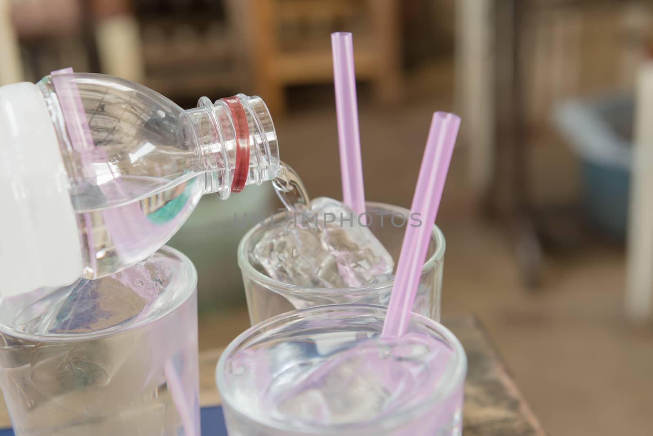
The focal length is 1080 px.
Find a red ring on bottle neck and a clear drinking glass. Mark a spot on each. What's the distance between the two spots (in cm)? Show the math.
Red ring on bottle neck: at (240, 143), depth: about 34.0 cm
Clear drinking glass: at (374, 294), depth: about 33.7 cm
Gap across the image: about 6.3 cm
Depth gap = 34.0 - 33.7 = 0.3 cm
Distance = sqrt(gap across the image^2 + depth gap^2) = sqrt(6.3^2 + 0.3^2) = 6.3 cm
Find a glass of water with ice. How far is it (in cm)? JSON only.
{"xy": [334, 259], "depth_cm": 37.9}
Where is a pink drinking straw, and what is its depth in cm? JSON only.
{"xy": [428, 218], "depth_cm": 30.7}
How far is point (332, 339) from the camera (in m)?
0.326
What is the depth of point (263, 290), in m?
0.352
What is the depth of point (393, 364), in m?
0.313
